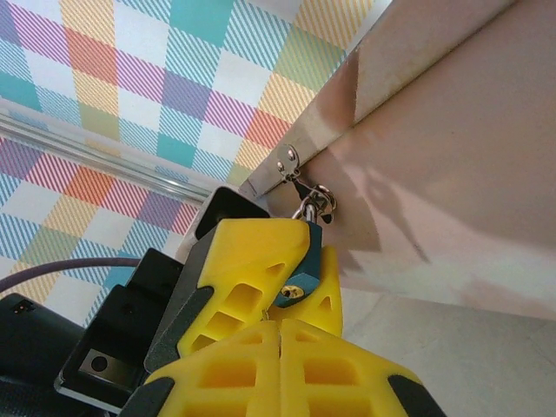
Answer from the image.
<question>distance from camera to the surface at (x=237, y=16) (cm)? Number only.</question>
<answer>50.1</answer>
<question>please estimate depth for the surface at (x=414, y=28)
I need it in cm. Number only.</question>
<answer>6.5</answer>
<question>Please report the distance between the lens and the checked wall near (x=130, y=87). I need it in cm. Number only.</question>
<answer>65.8</answer>
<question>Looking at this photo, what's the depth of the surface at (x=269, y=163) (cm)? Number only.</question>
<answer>17.0</answer>
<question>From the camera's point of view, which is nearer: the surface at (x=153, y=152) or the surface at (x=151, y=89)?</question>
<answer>surface at (x=151, y=89)</answer>
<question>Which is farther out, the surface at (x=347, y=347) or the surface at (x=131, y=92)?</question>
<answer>surface at (x=131, y=92)</answer>
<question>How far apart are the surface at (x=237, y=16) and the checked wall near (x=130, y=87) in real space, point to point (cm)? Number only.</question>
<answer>27.7</answer>
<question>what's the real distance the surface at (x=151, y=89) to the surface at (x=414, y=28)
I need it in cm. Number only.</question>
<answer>67.2</answer>
